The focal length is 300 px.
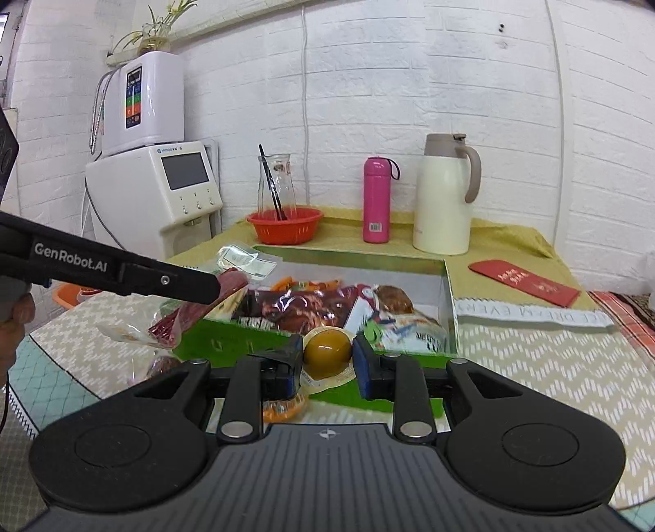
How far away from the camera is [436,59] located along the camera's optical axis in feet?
1.936

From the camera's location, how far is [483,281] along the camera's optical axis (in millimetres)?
491

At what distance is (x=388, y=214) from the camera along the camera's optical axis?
70.4cm

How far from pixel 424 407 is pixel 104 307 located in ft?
1.744

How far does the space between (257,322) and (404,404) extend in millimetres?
254

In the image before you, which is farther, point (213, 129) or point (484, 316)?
point (213, 129)

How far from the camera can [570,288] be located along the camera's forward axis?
16.73 inches

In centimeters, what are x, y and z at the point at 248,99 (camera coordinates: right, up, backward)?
(-23.3, 48.6, -77.5)

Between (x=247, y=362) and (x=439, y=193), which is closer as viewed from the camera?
(x=247, y=362)

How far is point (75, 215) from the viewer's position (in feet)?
2.698

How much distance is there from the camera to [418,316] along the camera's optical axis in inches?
11.14

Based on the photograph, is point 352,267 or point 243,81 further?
point 243,81

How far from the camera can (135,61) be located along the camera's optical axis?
0.598m

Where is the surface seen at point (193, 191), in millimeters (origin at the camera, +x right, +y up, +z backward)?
(-378, 210, -779)

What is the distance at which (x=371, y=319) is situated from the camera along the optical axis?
0.877ft

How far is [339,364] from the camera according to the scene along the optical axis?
0.129 meters

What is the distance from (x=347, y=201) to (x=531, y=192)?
1.596 feet

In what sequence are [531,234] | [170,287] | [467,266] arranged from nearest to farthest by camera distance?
[170,287] → [467,266] → [531,234]

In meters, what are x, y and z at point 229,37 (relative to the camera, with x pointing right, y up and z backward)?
(-0.307, 0.712, -0.714)

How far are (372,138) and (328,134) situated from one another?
4.58 inches

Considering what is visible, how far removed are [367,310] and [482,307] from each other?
0.726 feet

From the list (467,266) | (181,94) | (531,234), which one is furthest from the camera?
(181,94)

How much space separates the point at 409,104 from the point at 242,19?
0.570 m
